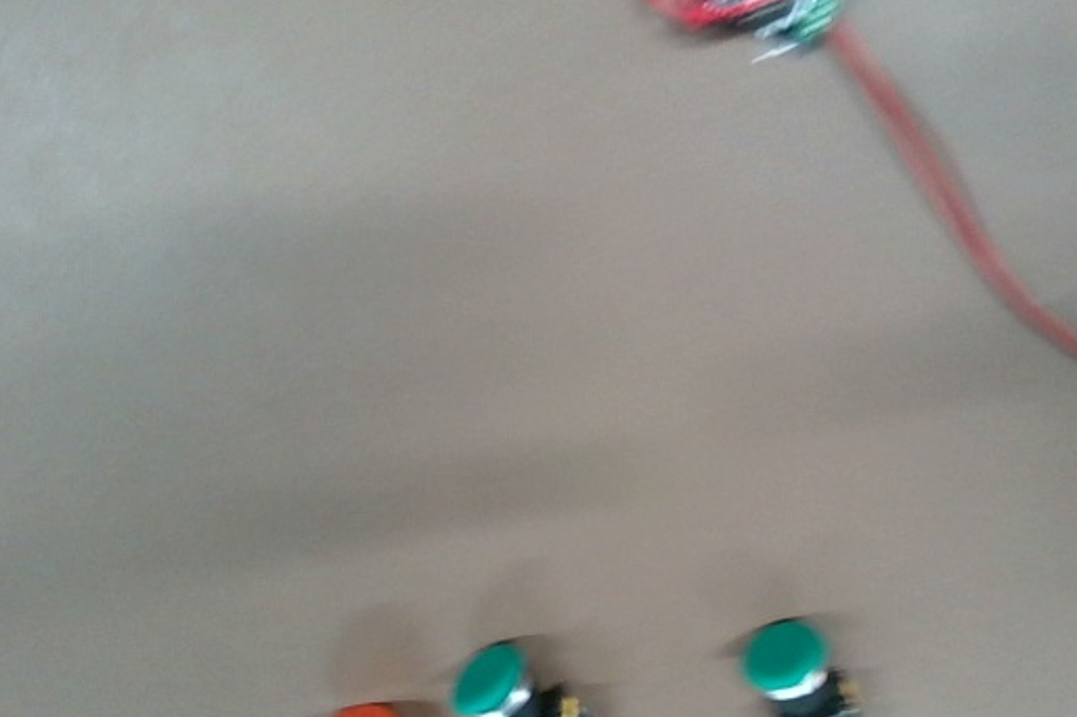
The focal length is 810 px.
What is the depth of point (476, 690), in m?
0.368
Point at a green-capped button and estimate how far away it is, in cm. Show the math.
Pixel: (495, 671)
Opposite edges: (457, 711), (518, 650)
Size in pixels = sqrt((518 - 457)^2 + (711 - 650)^2) = 86 px
Real size ≈ 3.8 cm
Depth = focal length * real size / size in pixels = 810 * 3.8 / 86 = 35.8 cm
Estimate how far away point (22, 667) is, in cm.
38.8
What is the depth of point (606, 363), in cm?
33.2
